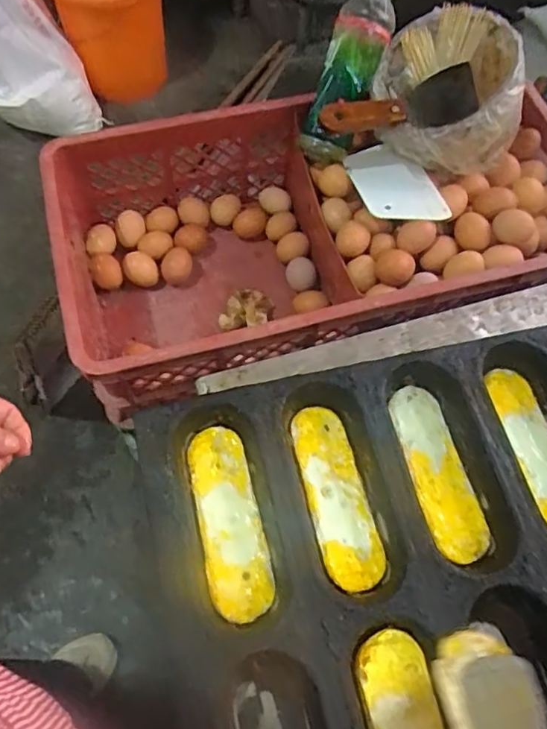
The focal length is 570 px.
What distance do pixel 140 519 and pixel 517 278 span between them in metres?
0.899

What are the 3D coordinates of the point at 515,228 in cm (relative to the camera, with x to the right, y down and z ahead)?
(28.8, -16.2, 68.3)

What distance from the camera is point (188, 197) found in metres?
0.850

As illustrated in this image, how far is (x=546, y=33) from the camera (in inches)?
65.20

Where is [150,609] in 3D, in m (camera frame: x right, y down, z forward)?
(-0.240, 0.479, 1.130)

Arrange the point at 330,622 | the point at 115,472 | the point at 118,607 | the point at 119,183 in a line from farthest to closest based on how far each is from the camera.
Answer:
the point at 115,472 > the point at 118,607 > the point at 119,183 > the point at 330,622

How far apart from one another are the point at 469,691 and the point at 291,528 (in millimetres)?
166

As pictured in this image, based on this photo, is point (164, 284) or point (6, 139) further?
point (6, 139)

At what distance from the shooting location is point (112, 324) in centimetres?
81.8

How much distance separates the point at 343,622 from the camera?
0.431 m

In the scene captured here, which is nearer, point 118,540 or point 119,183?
point 119,183

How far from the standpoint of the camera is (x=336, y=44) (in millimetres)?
718

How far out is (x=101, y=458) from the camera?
131.0 cm

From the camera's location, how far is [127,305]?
0.815 metres

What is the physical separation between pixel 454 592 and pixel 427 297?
1.049ft

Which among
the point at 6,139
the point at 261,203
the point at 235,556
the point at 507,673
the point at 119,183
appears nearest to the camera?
the point at 507,673

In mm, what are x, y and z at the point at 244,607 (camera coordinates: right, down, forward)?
(-23, 194, 461)

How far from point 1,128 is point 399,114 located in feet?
4.584

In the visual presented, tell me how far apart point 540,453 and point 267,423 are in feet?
0.835

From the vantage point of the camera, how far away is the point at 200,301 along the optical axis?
0.824m

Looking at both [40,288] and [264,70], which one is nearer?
[264,70]

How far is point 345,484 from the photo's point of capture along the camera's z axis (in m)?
0.512

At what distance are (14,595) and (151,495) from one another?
0.873 meters
